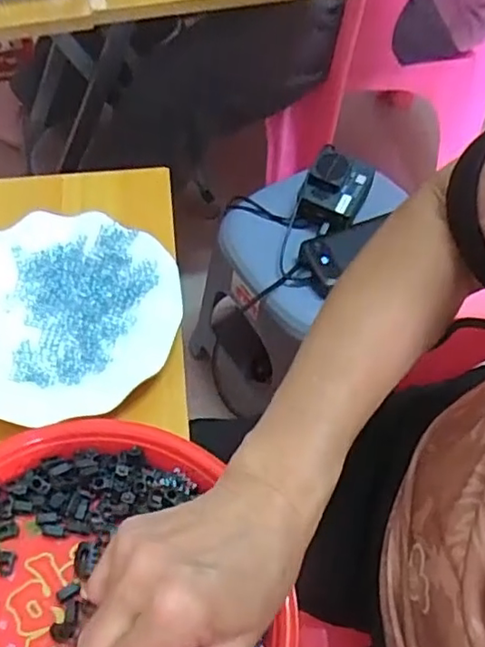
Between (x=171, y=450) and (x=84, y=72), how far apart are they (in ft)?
2.43

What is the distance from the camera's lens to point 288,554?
0.856 ft

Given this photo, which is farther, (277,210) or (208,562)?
(277,210)

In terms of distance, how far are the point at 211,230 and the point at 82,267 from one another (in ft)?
2.46

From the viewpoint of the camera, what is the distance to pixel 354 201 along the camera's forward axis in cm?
77.7

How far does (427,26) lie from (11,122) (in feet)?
2.79

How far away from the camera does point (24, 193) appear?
558 mm

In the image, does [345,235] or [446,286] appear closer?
[446,286]

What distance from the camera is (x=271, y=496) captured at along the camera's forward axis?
27.3 centimetres

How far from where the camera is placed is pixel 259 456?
288 millimetres

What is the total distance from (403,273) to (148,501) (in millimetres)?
204

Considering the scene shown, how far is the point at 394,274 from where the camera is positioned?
0.34 metres

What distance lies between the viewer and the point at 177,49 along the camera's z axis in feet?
2.82

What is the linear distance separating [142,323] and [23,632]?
227 mm

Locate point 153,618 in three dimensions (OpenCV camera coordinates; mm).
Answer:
(-35, 116, 221)

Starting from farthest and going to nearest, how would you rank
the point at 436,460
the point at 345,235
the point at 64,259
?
the point at 345,235, the point at 64,259, the point at 436,460

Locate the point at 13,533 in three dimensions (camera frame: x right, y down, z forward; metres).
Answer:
(-0.146, 0.133, 0.360)

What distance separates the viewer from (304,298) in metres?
0.75

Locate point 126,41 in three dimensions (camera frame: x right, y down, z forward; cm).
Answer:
(-15.4, -36.1, 85.0)

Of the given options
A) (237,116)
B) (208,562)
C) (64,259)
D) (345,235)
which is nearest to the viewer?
(208,562)

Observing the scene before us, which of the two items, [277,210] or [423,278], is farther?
[277,210]

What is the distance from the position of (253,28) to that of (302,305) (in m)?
0.36

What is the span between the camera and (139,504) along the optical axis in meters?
0.37
